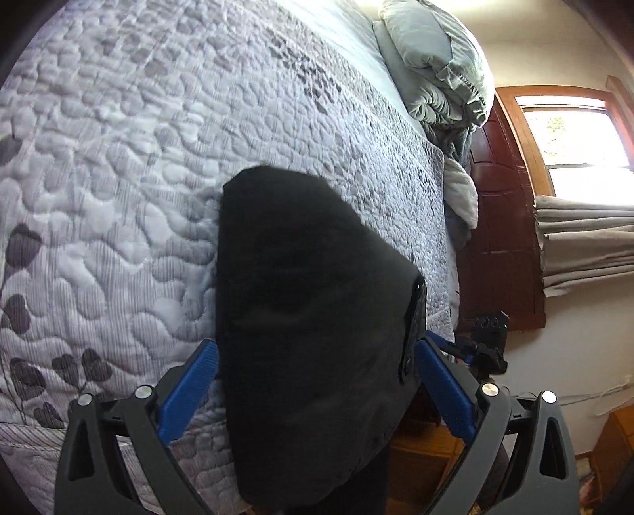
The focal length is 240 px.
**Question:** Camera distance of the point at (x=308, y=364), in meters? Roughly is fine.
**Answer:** about 0.14 m

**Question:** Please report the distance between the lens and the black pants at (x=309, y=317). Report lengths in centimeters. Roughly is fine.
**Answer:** about 14 cm

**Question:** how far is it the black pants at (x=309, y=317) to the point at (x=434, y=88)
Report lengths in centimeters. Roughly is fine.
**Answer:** about 105 cm

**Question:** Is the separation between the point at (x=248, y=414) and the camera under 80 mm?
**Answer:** nope

